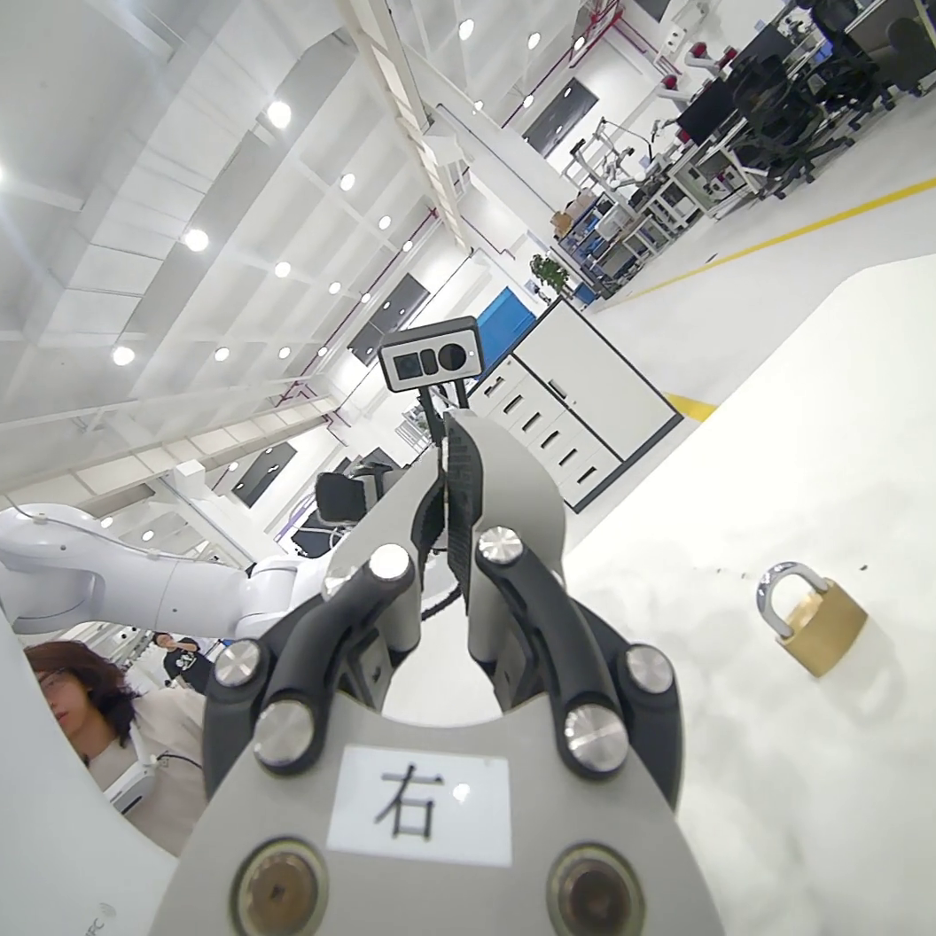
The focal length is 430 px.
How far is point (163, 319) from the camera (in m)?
3.949
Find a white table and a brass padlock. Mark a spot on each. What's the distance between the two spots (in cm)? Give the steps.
White table: at (830, 399), depth ≈ 35.6 cm
Brass padlock: at (815, 615), depth ≈ 21.5 cm
Difference across the image ≈ 18.9 cm
Depth difference = 35.6 − 21.5 = 14.1 cm
Total distance = √(difference across the image² + depth difference²) = √(18.9² + 14.1²) = 23.6 cm
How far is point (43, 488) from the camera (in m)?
3.909
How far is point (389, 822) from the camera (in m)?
0.050
